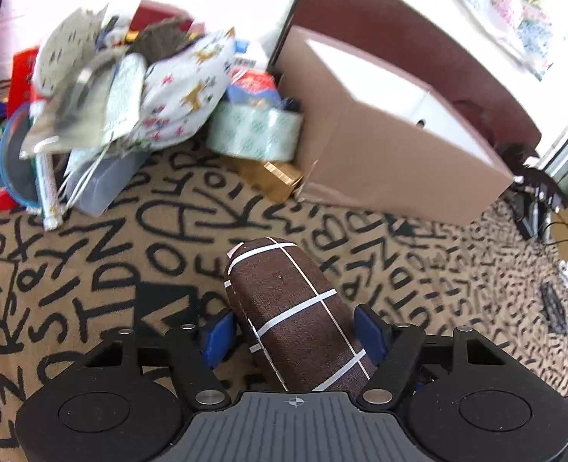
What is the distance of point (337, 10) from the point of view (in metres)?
0.34

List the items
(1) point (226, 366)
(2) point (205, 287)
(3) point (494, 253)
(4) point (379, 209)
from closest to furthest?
1. (1) point (226, 366)
2. (2) point (205, 287)
3. (4) point (379, 209)
4. (3) point (494, 253)

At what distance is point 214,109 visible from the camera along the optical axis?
0.778 ft

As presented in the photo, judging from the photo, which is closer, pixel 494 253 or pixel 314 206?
pixel 314 206

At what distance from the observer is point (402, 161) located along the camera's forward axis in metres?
0.25

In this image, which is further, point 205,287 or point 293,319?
point 205,287

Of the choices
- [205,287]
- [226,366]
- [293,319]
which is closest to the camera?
[293,319]

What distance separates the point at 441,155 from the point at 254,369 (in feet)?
0.84

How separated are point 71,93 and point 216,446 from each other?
221 mm

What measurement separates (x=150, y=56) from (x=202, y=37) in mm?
56

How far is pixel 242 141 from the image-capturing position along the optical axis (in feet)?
0.79

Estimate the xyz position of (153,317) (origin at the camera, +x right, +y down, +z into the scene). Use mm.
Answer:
(-84, 54, 163)

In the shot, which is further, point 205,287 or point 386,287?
point 386,287

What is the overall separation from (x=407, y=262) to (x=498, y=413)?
0.26 meters

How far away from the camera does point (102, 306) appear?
0.498 feet

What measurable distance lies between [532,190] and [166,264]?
804 mm

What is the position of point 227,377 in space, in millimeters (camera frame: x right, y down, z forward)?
(-36, 90, 157)

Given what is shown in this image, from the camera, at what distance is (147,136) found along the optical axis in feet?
0.58

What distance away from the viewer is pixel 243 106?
22.8cm

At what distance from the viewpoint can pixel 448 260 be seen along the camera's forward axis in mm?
320

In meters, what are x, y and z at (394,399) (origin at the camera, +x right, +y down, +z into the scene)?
(0.026, 0.039, 0.054)

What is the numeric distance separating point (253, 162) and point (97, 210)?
0.480ft

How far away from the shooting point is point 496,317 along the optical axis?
0.946 feet
